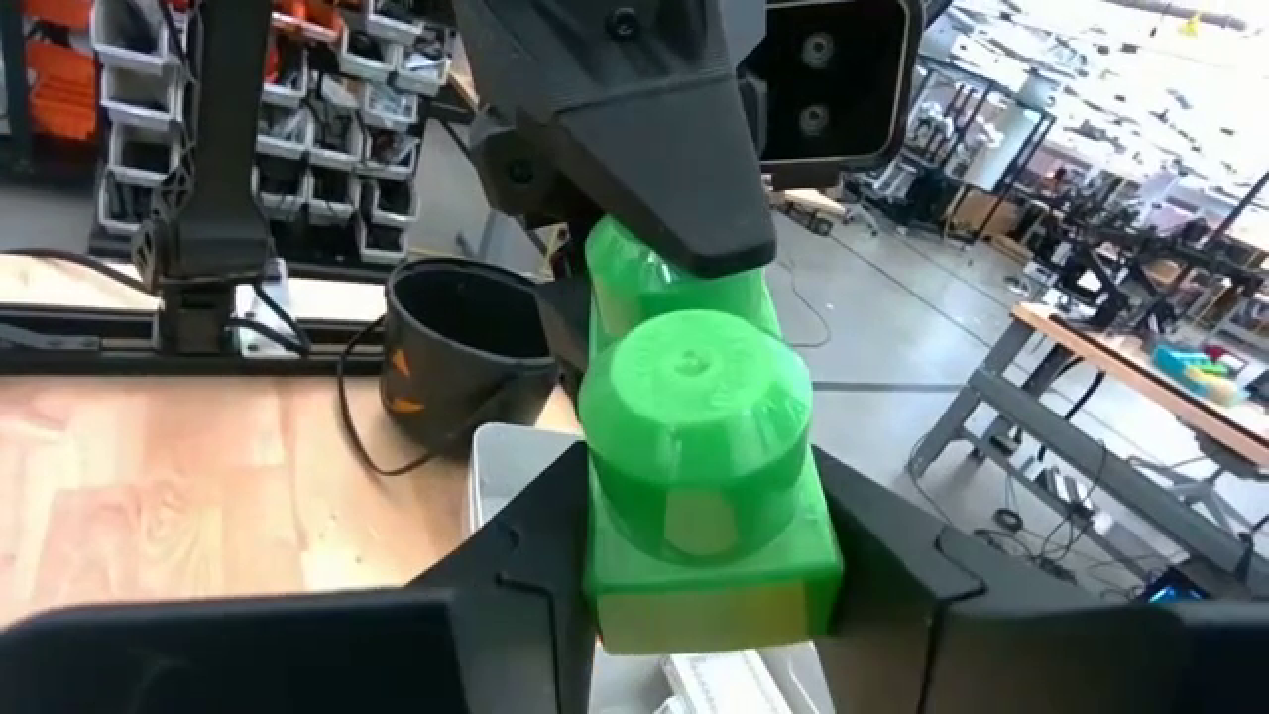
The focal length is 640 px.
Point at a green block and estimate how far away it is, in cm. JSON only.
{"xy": [716, 556], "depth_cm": 7.3}
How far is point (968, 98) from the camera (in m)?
5.766
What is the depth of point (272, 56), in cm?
184.8
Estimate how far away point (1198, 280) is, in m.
2.567
